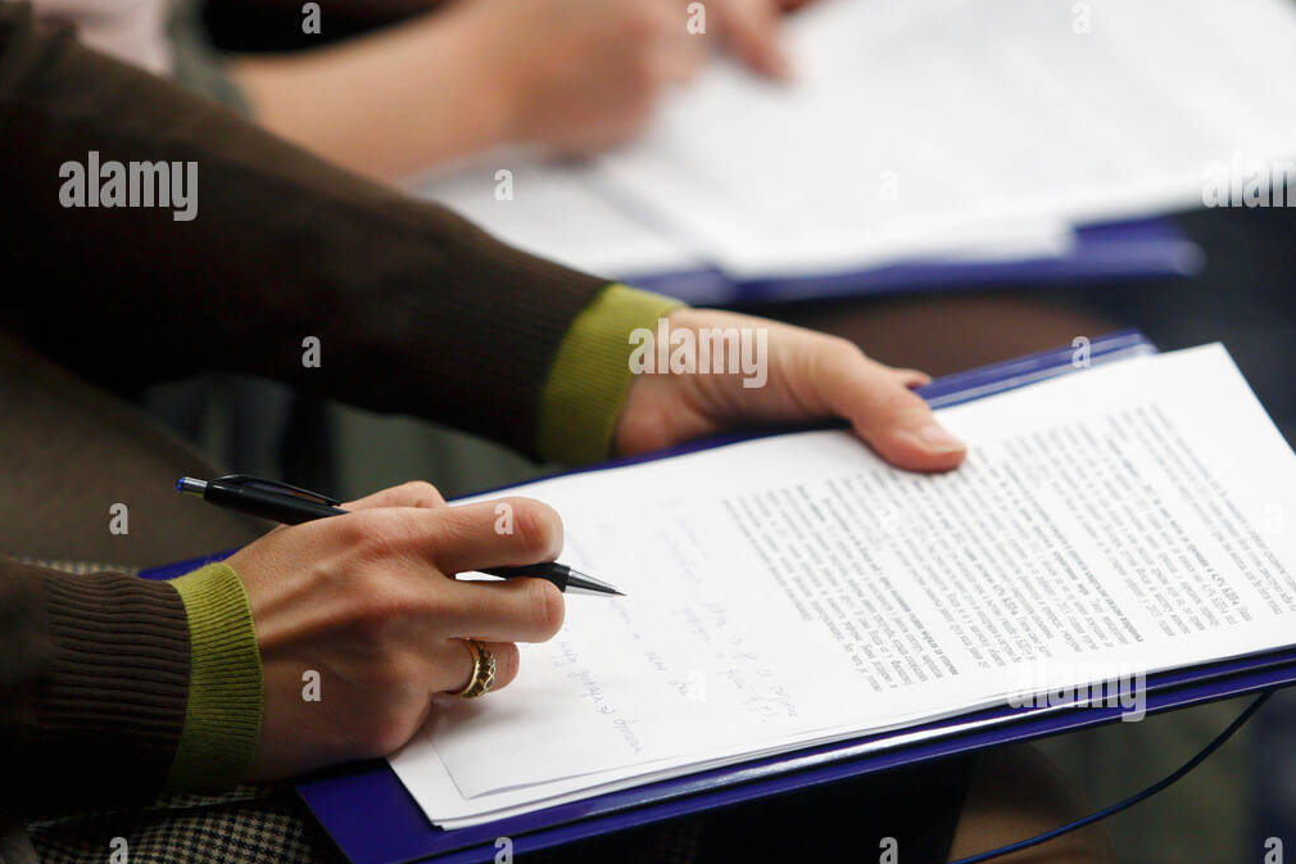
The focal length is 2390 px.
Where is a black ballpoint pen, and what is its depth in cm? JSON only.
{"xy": [321, 505], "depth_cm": 68.7}
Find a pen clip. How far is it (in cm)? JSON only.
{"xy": [279, 488], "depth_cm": 69.2}
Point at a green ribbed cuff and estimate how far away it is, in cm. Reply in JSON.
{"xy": [218, 683], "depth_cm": 64.8}
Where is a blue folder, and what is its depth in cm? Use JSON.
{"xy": [413, 844], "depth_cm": 62.4}
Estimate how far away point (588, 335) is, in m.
0.770
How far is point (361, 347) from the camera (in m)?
0.776
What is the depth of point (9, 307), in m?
0.804
